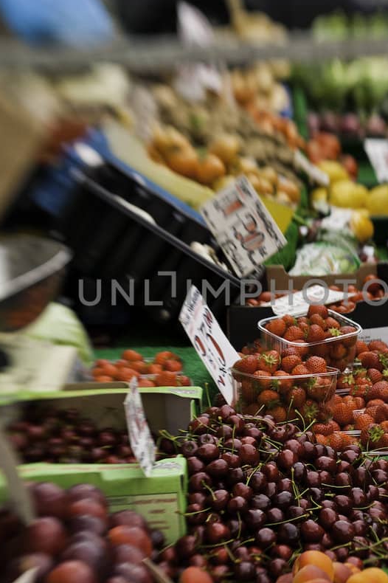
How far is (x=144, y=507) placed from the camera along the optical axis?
4.88ft

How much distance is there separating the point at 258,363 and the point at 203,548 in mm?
395

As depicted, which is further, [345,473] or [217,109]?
[217,109]

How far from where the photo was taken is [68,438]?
1.65 m

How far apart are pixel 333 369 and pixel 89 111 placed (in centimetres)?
95

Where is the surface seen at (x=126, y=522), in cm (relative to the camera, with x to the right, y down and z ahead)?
(-12, 41, 141)

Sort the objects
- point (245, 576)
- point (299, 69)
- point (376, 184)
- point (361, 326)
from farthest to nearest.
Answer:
point (299, 69)
point (376, 184)
point (361, 326)
point (245, 576)

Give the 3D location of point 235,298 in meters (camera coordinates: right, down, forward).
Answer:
(0.10, 0.02, 1.77)

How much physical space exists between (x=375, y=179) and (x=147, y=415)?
0.87 metres

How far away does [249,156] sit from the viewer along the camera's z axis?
207 centimetres

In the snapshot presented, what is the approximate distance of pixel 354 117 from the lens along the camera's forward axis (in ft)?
7.54

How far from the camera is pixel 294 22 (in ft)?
15.7

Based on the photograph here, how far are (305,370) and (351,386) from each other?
110 millimetres

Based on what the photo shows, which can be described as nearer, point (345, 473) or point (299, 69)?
point (345, 473)

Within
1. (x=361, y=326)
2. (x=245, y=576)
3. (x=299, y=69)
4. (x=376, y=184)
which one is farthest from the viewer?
(x=299, y=69)

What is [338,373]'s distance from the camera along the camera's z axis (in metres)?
1.63

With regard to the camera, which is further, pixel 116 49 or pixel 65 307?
pixel 65 307

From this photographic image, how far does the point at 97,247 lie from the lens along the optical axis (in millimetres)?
1861

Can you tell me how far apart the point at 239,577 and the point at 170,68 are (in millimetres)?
1158

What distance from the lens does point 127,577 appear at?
1278 millimetres

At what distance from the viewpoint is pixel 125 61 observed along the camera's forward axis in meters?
1.59

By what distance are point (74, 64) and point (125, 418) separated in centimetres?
75

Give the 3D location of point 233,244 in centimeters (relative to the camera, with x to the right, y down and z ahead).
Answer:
(9, -11, 181)
